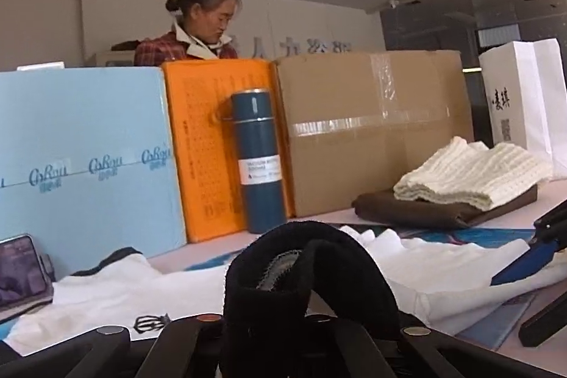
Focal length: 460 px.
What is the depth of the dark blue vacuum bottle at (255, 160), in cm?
69.6
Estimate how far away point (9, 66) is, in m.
3.469
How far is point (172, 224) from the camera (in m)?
0.663
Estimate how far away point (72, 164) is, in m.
0.540
